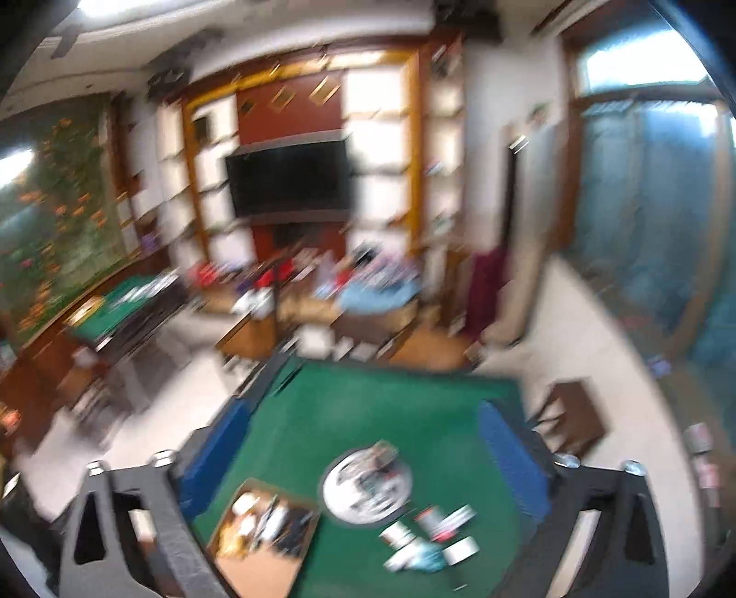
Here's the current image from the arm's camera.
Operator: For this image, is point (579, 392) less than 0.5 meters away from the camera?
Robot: no
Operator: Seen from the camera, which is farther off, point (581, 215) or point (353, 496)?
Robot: point (581, 215)
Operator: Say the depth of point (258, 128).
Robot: approximately 1.96 meters
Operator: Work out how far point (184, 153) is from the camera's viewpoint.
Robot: approximately 2.07 meters
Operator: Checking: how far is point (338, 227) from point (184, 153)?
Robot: approximately 1.84 meters
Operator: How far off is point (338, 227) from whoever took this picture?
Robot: approximately 2.37 meters
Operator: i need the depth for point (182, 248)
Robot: approximately 2.71 meters
